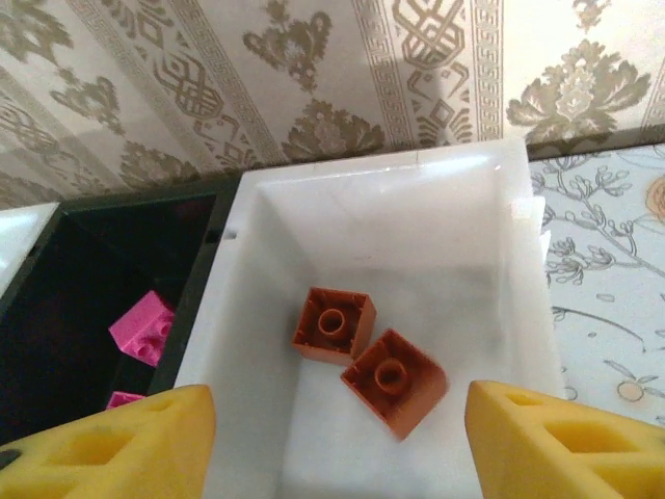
<question>Who is nearer to the camera, pixel <233, 332> or pixel <350, 74>?</question>
<answer>Pixel <233, 332>.</answer>
<question>Work out how far the black bin @ <62, 260> is from pixel <361, 330>.</question>
<answer>0.165 meters.</answer>
<question>Estimate the distance that separates pixel <233, 332> and pixel <503, 95>.</question>
<answer>0.189 meters.</answer>
<question>Can you tell how much farther the camera is from the black bin @ <62, 260> than from pixel <224, 454>?</question>
<answer>0.072 meters.</answer>
<question>What depth would a depth sensor at the camera report for pixel <269, 115>?</question>
<answer>0.252 meters.</answer>
<question>Which has the larger depth value, pixel <503, 95> or pixel <361, 330>?</question>
<answer>Pixel <503, 95>.</answer>
<question>How distant is pixel <269, 115> from pixel <350, 74>?</question>
<answer>0.059 meters.</answer>
